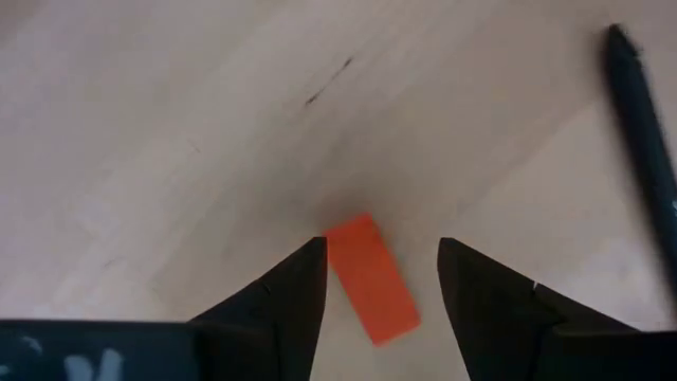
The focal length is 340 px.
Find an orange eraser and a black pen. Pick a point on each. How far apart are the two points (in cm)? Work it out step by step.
Orange eraser: pixel (361, 258), depth: about 11.7 cm
Black pen: pixel (626, 80), depth: about 11.4 cm
Gap in the image plane: about 10.8 cm
Depth gap = 11.7 - 11.4 = 0.3 cm
Total distance = sqrt(gap in the image plane^2 + depth gap^2) = sqrt(10.8^2 + 0.3^2) = 10.8 cm
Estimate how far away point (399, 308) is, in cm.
12.1
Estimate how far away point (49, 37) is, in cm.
10.3
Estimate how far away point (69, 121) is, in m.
0.11
